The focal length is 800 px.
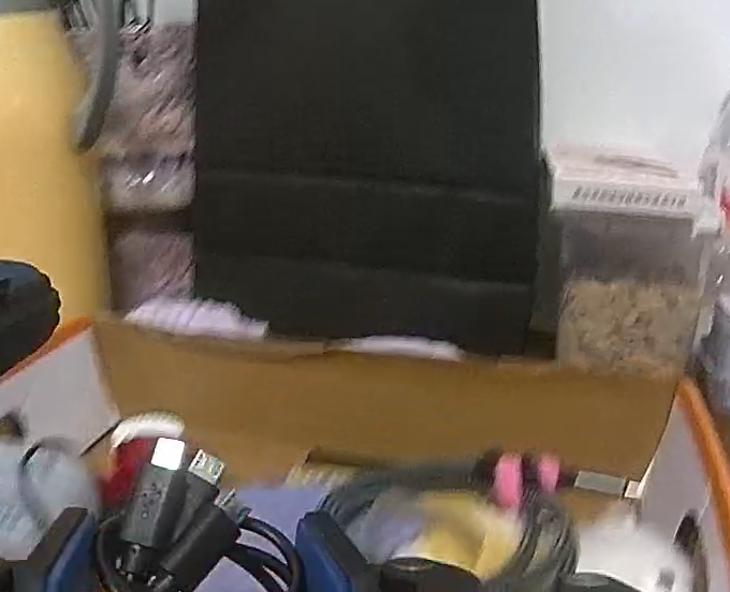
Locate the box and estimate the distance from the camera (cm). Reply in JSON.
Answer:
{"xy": [729, 529], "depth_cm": 25.2}

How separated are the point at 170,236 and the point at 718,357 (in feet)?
1.383

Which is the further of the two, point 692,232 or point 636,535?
point 692,232

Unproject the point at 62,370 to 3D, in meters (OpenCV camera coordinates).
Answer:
(-0.160, 0.040, 0.405)

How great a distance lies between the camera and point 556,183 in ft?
1.547

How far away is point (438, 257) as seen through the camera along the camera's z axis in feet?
1.821

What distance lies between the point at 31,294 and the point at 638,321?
426mm

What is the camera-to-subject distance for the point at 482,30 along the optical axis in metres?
0.504

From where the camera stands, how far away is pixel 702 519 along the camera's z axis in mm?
283

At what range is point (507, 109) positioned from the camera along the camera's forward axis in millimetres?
512

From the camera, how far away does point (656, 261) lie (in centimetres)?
50.8

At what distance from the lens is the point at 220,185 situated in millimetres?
591

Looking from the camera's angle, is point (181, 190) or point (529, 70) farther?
point (181, 190)

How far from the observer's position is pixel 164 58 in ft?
1.873

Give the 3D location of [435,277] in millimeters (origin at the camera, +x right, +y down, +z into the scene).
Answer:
(49, -13, 558)

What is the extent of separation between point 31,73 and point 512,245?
331 mm

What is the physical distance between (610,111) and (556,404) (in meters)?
0.311

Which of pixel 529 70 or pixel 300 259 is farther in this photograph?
pixel 300 259
